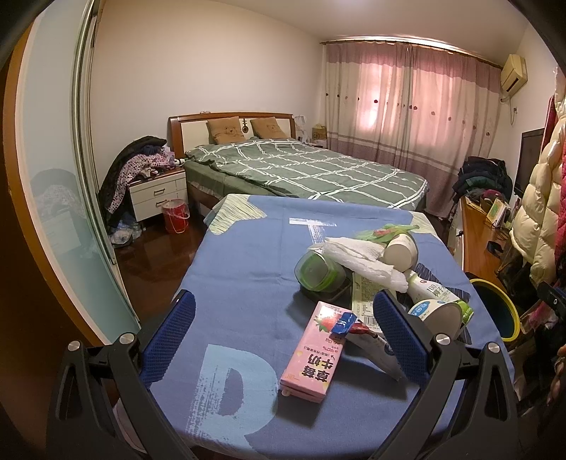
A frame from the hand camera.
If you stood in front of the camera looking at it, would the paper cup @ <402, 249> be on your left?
yes
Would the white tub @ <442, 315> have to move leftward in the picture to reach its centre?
yes
